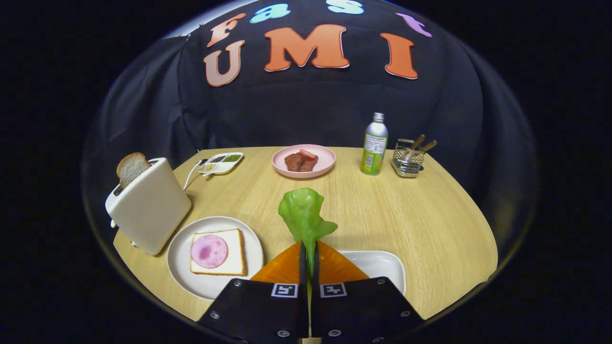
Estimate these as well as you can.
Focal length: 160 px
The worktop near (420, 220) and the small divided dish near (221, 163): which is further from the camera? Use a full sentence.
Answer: Of the worktop near (420, 220) and the small divided dish near (221, 163), the one sitting further away is the small divided dish.
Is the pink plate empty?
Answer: No, there is food on the pink plate.
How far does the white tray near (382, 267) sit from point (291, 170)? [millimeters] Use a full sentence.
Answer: Going straight from point (291, 170) to the white tray near (382, 267) covers 361mm.
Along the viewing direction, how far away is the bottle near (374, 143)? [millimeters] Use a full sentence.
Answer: The z-distance from the camera to the bottle near (374, 143) is 382mm.
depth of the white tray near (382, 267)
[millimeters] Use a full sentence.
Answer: In camera coordinates, the white tray near (382, 267) has a depth of 183mm.
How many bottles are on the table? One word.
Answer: One
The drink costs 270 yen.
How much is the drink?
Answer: 270 yen
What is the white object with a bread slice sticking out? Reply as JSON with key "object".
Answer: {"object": "toaster"}
